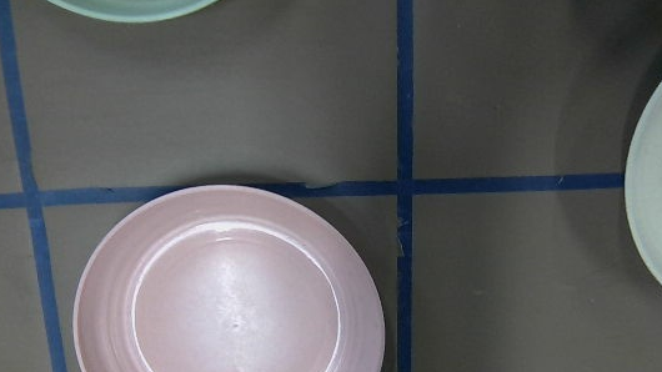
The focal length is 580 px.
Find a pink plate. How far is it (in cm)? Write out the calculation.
Location: (230, 326)
Endpoints: (77, 299), (381, 358)
Span in pixels = √((381 - 77)² + (358 - 299)²) = 310 px
Real span ≈ 20.6 cm
Distance = focal length × real span / span in pixels = 580 × 20.6 / 310 = 38.5 cm
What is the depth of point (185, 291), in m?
0.40
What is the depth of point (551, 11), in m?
0.35
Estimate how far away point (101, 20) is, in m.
0.35
